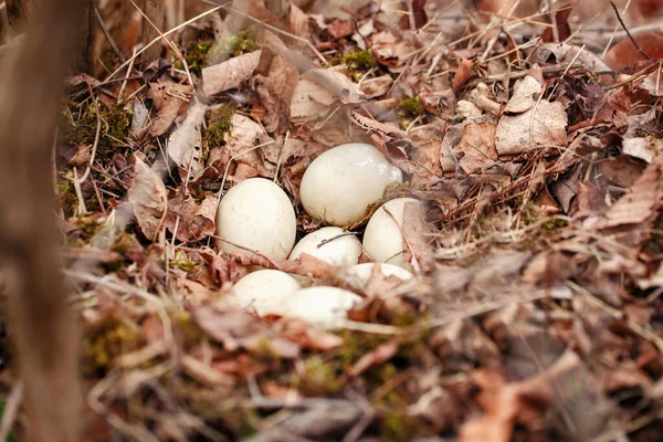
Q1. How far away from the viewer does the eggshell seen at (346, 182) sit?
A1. 57.5cm

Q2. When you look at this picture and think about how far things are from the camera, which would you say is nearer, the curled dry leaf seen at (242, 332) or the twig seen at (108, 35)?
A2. the curled dry leaf

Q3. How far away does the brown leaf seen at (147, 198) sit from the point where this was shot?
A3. 55.4cm

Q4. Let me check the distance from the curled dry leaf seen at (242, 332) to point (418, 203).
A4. 16.6cm

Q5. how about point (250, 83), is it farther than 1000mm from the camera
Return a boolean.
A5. false

